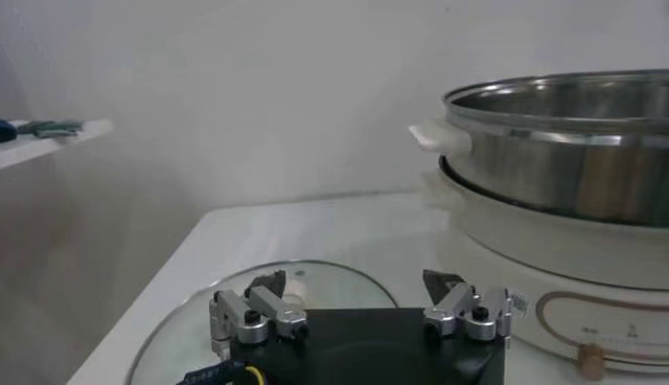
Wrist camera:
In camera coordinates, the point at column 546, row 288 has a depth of 0.278 meters.
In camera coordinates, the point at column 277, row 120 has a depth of 0.649 meters.
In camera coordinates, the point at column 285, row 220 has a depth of 0.627 meters.
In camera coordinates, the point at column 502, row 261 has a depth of 0.303 meters.
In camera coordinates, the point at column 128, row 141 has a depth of 0.666 meters.
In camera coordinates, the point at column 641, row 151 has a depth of 0.217 meters.
